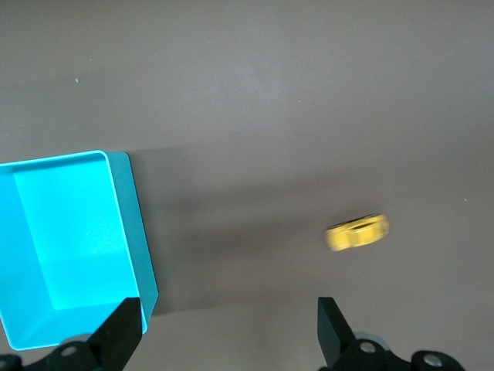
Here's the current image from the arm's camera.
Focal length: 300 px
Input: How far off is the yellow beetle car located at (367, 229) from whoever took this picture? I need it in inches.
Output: The camera is 21.5 in from the yellow beetle car located at (367, 229).
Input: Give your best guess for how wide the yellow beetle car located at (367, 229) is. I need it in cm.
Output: I'd say 4.9 cm.
